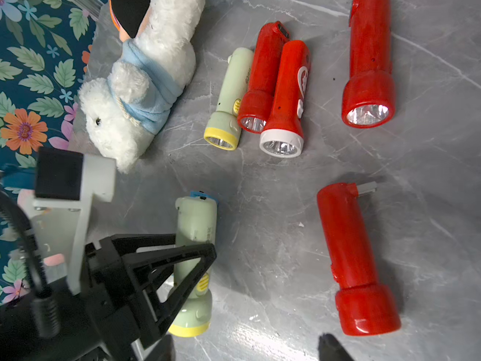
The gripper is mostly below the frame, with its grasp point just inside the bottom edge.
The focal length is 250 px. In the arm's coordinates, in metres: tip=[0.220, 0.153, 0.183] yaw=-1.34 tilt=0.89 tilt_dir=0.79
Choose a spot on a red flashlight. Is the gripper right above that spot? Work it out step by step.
Red flashlight: at (367, 308)
Where the gripper would land: (334, 310)
Offset right in the image ≈ 0.026 m
Offset up in the image ≈ 0.003 m
Image right, in the arm's axes = (cos(yaw), sin(yaw)) = (cos(-1.34), sin(-1.34)) = (0.229, -0.973)
Image up, in the arm's axes = (-sin(yaw), cos(yaw)) = (0.973, 0.229)
Move = offset right · image right + offset up · image up = 0.026 · (0.229, -0.973) + 0.003 · (0.973, 0.229) = (0.009, -0.025) m
New position = tip + move = (0.220, 0.153) + (0.009, -0.025) = (0.229, 0.128) m
Length of the move = √(0.009² + (-0.025)²) = 0.027 m
Lined up (within 0.02 m)? 0.027 ≥ 0.02, so no
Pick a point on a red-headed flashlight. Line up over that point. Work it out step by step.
Red-headed flashlight: at (257, 103)
Where the gripper would land: (334, 310)
Offset right in the image ≈ -0.063 m
Offset up in the image ≈ 0.203 m
Image right, in the arm's axes = (cos(yaw), sin(yaw)) = (cos(-1.34), sin(-1.34)) = (0.229, -0.973)
Image up, in the arm's axes = (-sin(yaw), cos(yaw)) = (0.973, 0.229)
Move = offset right · image right + offset up · image up = -0.063 · (0.229, -0.973) + 0.203 · (0.973, 0.229) = (0.183, 0.108) m
New position = tip + move = (0.220, 0.153) + (0.183, 0.108) = (0.403, 0.261) m
Length of the move = √(0.183² + 0.108²) = 0.212 m
Lined up to begin with (within 0.02 m)? 0.212 ≥ 0.02, so no
